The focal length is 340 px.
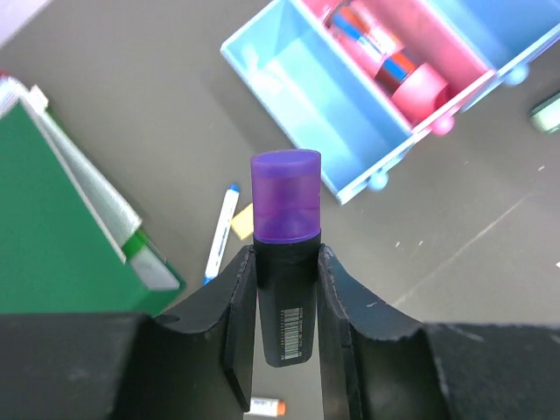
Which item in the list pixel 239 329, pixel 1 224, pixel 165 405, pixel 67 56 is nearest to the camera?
pixel 165 405

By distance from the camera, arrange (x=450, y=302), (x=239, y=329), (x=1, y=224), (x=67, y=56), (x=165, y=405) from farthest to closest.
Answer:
1. (x=67, y=56)
2. (x=1, y=224)
3. (x=450, y=302)
4. (x=239, y=329)
5. (x=165, y=405)

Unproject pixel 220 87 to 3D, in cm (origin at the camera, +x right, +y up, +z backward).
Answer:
(-6.9, 13.1, -36.4)

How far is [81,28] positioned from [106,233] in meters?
0.262

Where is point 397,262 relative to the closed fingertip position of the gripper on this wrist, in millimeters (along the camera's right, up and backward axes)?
(106, -31, -174)

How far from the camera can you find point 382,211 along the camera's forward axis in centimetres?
33.0

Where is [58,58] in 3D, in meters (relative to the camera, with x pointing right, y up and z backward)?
(-0.265, 0.178, -0.395)

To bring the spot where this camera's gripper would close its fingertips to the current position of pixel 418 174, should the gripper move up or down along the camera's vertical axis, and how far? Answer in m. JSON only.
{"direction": "up", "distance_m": 0.054}

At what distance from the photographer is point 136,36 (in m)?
0.383

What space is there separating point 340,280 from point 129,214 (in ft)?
0.952

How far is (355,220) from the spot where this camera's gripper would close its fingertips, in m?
0.195

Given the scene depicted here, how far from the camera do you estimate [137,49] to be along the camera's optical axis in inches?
15.02

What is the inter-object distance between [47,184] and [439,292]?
0.394m

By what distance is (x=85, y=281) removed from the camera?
298 mm

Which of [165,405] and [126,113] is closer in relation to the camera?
[165,405]

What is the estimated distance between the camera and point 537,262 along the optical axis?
307mm

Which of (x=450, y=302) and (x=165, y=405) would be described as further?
(x=450, y=302)

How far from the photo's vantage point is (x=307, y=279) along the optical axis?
0.133m

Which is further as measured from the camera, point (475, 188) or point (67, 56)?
point (67, 56)

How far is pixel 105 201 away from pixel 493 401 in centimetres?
37.4

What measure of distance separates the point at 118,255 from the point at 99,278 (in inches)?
1.05

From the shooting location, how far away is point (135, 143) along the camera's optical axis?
14.63 inches

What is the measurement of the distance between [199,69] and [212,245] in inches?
7.50

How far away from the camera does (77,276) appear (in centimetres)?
30.1

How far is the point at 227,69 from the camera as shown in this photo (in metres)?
0.364

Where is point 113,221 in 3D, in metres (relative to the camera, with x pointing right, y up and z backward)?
(-0.169, -0.011, -0.336)

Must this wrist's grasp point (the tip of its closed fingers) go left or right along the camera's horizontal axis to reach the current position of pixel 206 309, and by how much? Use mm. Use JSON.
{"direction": "left", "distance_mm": 19}
